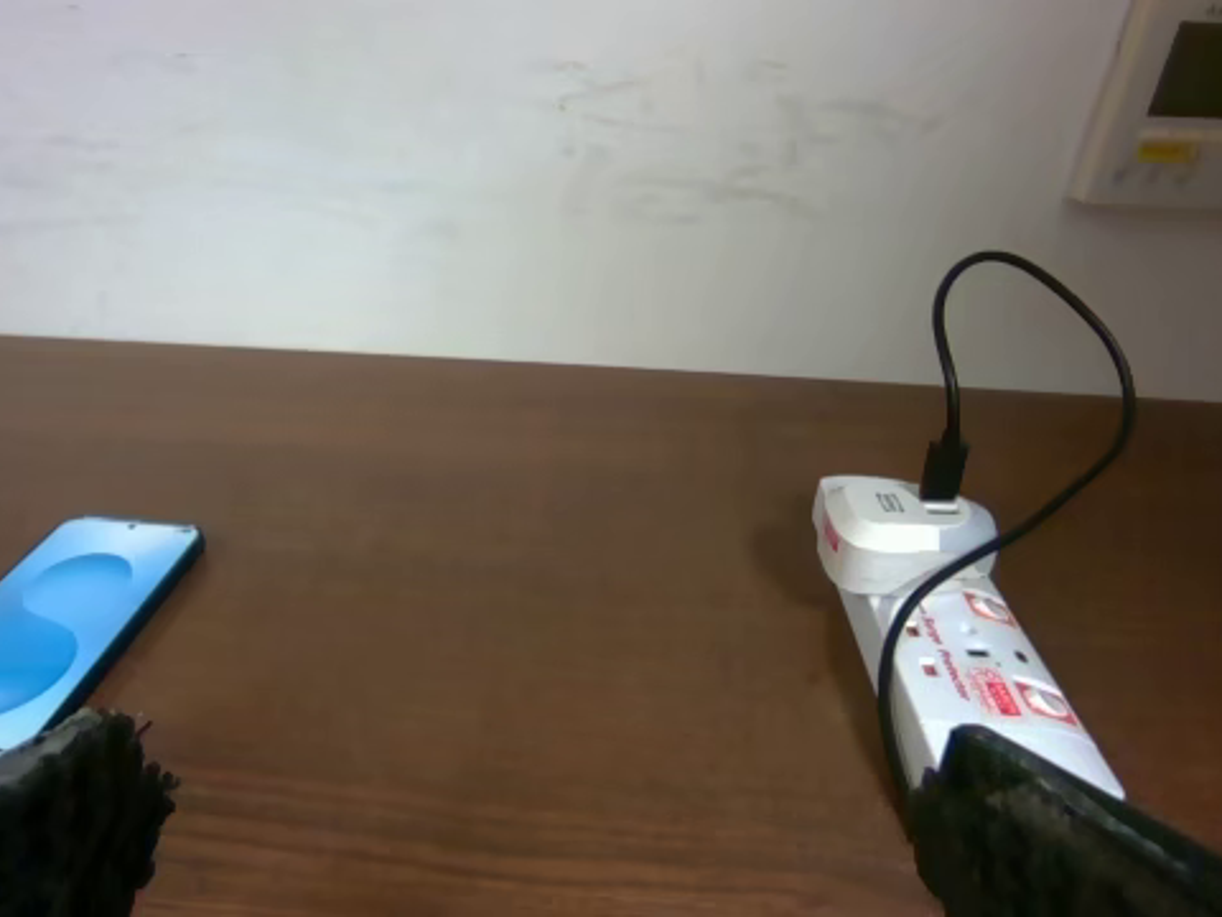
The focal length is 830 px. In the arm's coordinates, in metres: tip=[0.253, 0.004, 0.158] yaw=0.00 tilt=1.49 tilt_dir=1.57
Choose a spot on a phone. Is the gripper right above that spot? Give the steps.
Phone: pixel (11, 666)
Spot straight below the gripper: below the image
Offset right in the image ≈ -0.208 m
Offset up in the image ≈ 0.175 m
Image right, in the arm's axes = (cos(yaw), sin(yaw)) = (cos(0.00), sin(0.00)) = (1.000, 0.000)
Image up, in the arm's axes = (-sin(yaw), cos(yaw)) = (0.000, 1.000)
Move = offset right * image right + offset up * image up = -0.208 * (1.000, 0.000) + 0.175 * (0.000, 1.000) = (-0.208, 0.175) m
Target = tip + move = (0.253, 0.004) + (-0.208, 0.175) = (0.045, 0.179) m
Distance to move = sqrt((-0.208)^2 + 0.175^2) = 0.272 m
Lined up (within 0.02 m)? 0.272 >= 0.02, so no
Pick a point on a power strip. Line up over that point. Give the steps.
Power strip: pixel (973, 676)
Spot straight below the gripper: below the image
Offset right in the image ≈ 0.166 m
Offset up in the image ≈ 0.169 m
Image right, in the arm's axes = (cos(yaw), sin(yaw)) = (cos(0.00), sin(0.00)) = (1.000, 0.000)
Image up, in the arm's axes = (-sin(yaw), cos(yaw)) = (0.000, 1.000)
Move = offset right * image right + offset up * image up = 0.166 * (1.000, 0.000) + 0.169 * (0.000, 1.000) = (0.166, 0.169) m
Target = tip + move = (0.253, 0.004) + (0.166, 0.169) = (0.419, 0.173) m
Distance to move = sqrt(0.166^2 + 0.169^2) = 0.237 m
Lined up before the move (within 0.02 m)? 0.237 >= 0.02, so no
